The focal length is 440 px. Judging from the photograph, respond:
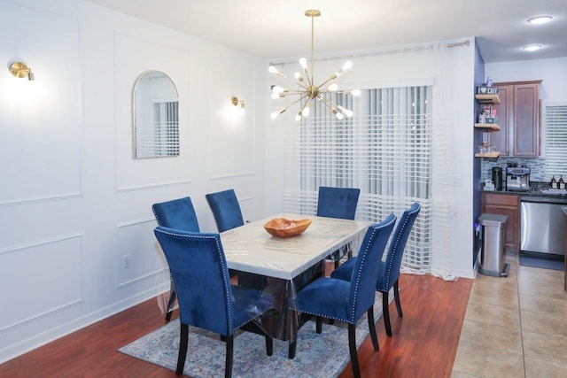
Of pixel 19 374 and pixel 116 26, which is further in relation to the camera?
pixel 116 26

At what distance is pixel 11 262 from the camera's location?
9.55 ft

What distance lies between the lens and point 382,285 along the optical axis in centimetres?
323

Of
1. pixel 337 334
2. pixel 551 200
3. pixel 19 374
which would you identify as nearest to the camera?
pixel 19 374

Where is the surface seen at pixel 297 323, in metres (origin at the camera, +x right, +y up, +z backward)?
(0.09, -0.84, -2.74)

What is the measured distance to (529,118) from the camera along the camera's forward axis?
558 centimetres

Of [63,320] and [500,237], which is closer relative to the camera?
[63,320]

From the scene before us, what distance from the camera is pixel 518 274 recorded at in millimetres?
4805

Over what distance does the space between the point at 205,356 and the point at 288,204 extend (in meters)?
2.87

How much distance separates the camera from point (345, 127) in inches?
203

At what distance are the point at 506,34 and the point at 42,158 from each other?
4.30 metres

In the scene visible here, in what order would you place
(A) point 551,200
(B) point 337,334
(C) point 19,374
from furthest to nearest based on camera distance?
1. (A) point 551,200
2. (B) point 337,334
3. (C) point 19,374

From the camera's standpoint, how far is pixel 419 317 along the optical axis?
362 cm

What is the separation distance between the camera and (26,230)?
2.98 m

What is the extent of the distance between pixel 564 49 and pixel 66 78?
5254 millimetres

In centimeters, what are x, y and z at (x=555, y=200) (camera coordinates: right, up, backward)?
(325, -14, -524)

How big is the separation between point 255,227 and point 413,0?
2168 millimetres

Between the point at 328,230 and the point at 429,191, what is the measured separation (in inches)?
66.3

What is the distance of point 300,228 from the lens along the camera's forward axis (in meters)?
3.34

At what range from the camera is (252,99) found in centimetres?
539

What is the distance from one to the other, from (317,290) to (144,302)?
187 centimetres

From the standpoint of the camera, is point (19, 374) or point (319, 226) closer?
point (19, 374)

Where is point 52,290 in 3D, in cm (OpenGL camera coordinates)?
(-167, -74, -318)
